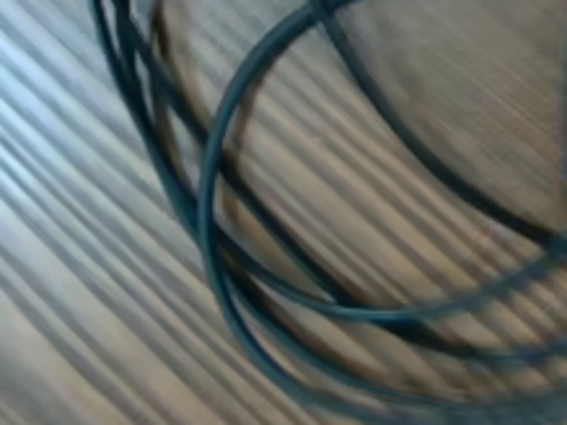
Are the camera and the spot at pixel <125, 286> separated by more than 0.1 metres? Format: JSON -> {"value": true}
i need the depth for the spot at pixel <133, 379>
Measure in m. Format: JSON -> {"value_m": 0.24}
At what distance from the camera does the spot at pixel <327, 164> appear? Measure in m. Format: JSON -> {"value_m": 0.21}
